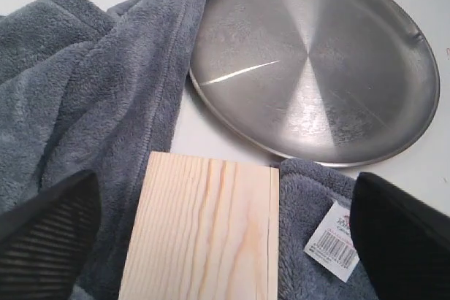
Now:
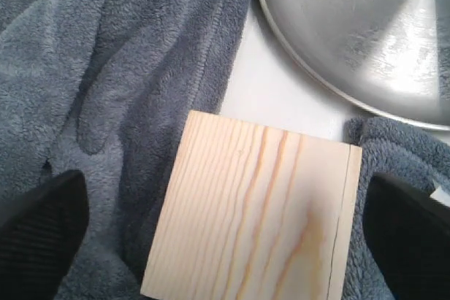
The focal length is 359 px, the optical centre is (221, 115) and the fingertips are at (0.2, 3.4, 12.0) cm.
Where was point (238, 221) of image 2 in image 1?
[195, 230]
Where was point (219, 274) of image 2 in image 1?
[184, 273]
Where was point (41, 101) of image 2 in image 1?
[12, 161]
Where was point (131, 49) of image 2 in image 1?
[90, 118]
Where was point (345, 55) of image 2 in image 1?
[260, 119]
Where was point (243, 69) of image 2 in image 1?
[183, 133]
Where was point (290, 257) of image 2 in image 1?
[237, 253]
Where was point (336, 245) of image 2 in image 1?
[269, 240]
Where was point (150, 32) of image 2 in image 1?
[106, 104]
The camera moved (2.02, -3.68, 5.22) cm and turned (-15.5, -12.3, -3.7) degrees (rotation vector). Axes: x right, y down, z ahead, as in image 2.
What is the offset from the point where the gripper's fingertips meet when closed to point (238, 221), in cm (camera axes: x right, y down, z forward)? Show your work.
In image 1: (195, 230)
Lens distortion: small
Without the rotation = (195, 230) rotated by (15.5, 12.3, 3.7) degrees = (268, 130)
Parallax in y = 130 − 221 = -91 px
Pixels from centre = 130 − 115 = 15 px
Depth = (focal length × move down − pixels from centre × move ahead) ÷ parallax = (359 × (-3.68) − 15 × 5.22) ÷ (-91) = (-1321.12 − 78.3) ÷ (-91) = -1399.42 ÷ (-91) = 15.4 cm
Right of the camera = (x − centre x) × depth ÷ focal length = (238 − 221) × 15.4 ÷ 359 = 0.7 cm
Down from the camera = (y − centre y) × depth ÷ focal length = (221 − 115) × 15.4 ÷ 359 = 4.5 cm
From the fingertips = (right, down, depth) − fingertips = (0.7, 4.5, 15.4) − (0.2, 3.4, 12.0) = (0.5, 1.1, 3.4) cm
Between the fingers? no
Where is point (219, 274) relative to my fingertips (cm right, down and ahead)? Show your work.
In image 1: (184, 273)
Lens distortion: small
Without the rotation = (184, 273) rotated by (15.5, 12.3, 3.7) degrees = (255, 167)
Parallax in y = 167 − 274 = -107 px
Pixels from centre = 167 − 115 = 52 px
Depth = (focal length × move down − pixels from centre × move ahead) ÷ parallax = (359 × (-3.68) − 52 × 5.22) ÷ (-107) = (-1321.12 − 271.44) ÷ (-107) = -1592.56 ÷ (-107) = 14.9 cm
Right of the camera = (x − centre x) × depth ÷ focal length = (219 − 221) × 14.9 ÷ 359 = -0.1 cm
Down from the camera = (y − centre y) × depth ÷ focal length = (274 − 115) × 14.9 ÷ 359 = 6.6 cm
From the fingertips = (right, down, depth) − fingertips = (-0.1, 6.6, 14.9) − (0.2, 3.4, 12.0) = (-0.3, 3.2, 2.9) cm
Between the fingers? no
